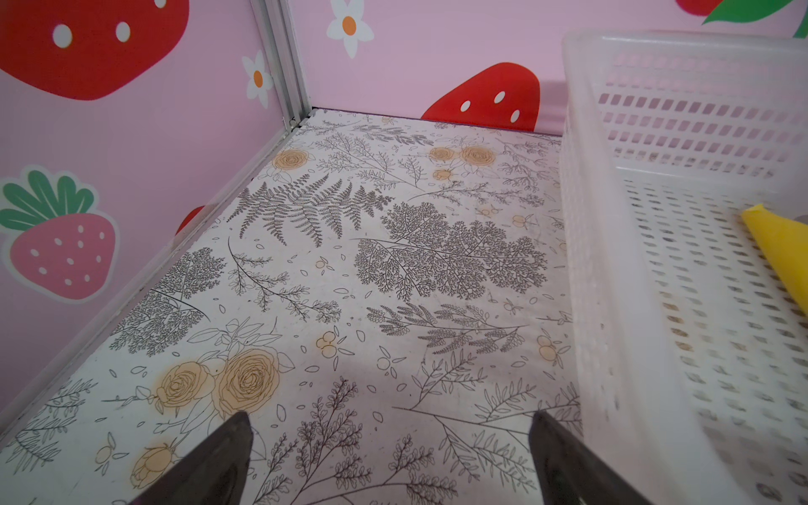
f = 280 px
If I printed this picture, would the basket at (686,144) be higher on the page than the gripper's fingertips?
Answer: yes
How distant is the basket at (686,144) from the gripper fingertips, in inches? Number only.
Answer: 14.2
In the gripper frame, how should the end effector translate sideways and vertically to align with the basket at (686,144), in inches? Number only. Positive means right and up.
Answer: 11.0, 2.5
